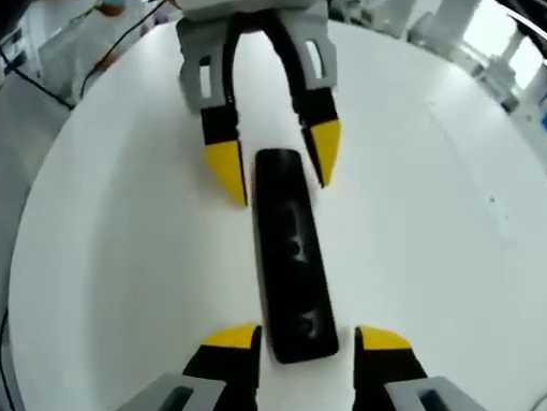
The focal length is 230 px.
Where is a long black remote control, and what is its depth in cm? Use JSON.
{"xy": [300, 322], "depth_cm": 11.4}
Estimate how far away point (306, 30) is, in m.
0.109
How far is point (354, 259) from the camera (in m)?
0.169
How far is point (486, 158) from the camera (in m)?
0.292
